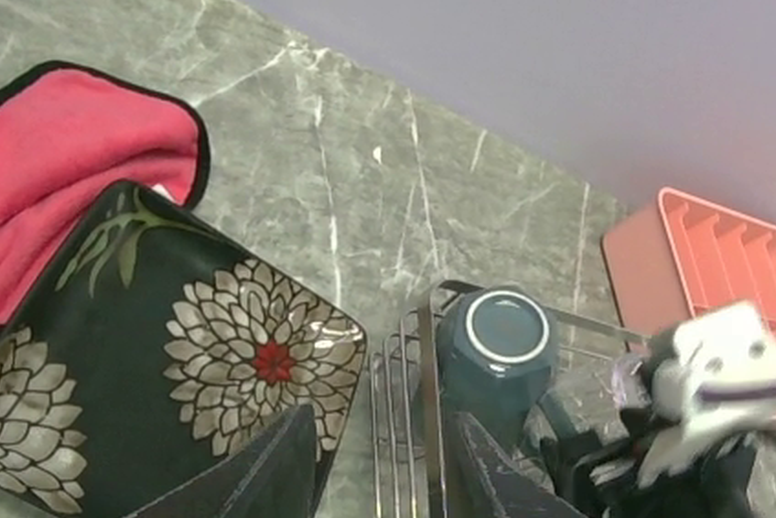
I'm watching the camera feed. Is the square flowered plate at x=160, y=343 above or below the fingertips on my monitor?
In the photo, the square flowered plate at x=160, y=343 is above the fingertips.
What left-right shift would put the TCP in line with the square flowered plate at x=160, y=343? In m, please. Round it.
Around 0.14m to the left.
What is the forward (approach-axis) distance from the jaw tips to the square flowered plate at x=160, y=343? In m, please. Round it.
0.18m ahead.
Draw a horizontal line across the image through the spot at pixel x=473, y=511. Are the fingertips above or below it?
The fingertips appear above the spot at pixel x=473, y=511 in the image.
